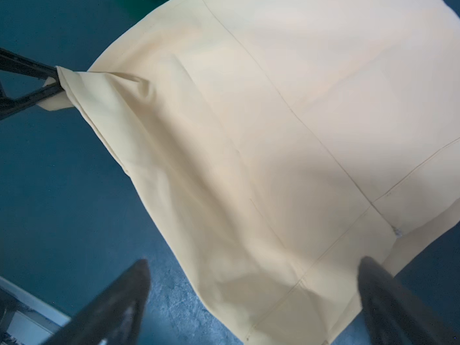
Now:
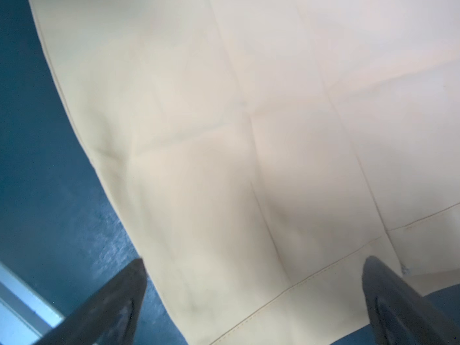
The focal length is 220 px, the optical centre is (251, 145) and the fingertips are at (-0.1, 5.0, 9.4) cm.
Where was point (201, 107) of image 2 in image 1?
[200, 154]
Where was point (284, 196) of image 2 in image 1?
[279, 202]
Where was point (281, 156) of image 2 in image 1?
[268, 171]
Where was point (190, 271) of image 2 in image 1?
[221, 274]
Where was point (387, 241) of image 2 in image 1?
[374, 211]
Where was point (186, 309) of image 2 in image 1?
[224, 301]
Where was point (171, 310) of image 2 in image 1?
[212, 308]
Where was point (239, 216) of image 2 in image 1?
[249, 227]
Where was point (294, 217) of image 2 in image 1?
[292, 215]
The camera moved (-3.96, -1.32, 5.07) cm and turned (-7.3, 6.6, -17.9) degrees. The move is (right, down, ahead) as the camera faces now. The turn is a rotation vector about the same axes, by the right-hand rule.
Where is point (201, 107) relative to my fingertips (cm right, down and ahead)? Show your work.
In image 1: (200, 154)
Lens distortion: small
With the camera's turn undone = (200, 154) rotated by (7.3, -6.6, 17.9) degrees = (176, 105)
Disparity in x = 176 − 201 = -25 px
Pixels from centre = 176 − 251 = -75 px
Depth = (focal length × move right − pixels from centre × move ahead) / disparity = (220 × (-3.96) − (-75) × 5.07) / (-25) = (-871.2 − (-380.25)) / (-25) = -490.95 / (-25) = 19.6 cm
Right of the camera ≈ -4.5 cm
Down from the camera ≈ -3.2 cm
From the fingertips = (right, down, depth) − fingertips = (-4.5, -3.2, 19.6) − (-0.1, 5.0, 9.4) = (-4.4, -8.2, 10.2) cm
Would closing now pinch that exact spot? no
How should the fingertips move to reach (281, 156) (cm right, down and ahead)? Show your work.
In image 1: (268, 171)
Lens distortion: small
With the camera's turn undone = (268, 171) rotated by (7.3, -6.6, 17.9) degrees = (239, 143)
Disparity in x = 239 − 281 = -42 px
Pixels from centre = 239 − 251 = -12 px
Depth = (focal length × move right − pixels from centre × move ahead) / disparity = (220 × (-3.96) − (-12) × 5.07) / (-42) = (-871.2 − (-60.84)) / (-42) = -810.36 / (-42) = 19.3 cm
Right of the camera = (x − centre x) × depth / focal length = (281 − 251) × 19.3 / 220 = 2.6 cm
Down from the camera = (y − centre y) × depth / focal length = (156 − 145) × 19.3 / 220 = 1.0 cm
From the fingertips = (right, down, depth) − fingertips = (2.6, 1.0, 19.3) − (-0.1, 5.0, 9.4) = (2.7, -4.0, 9.9) cm
Would closing now pinch that exact spot? no
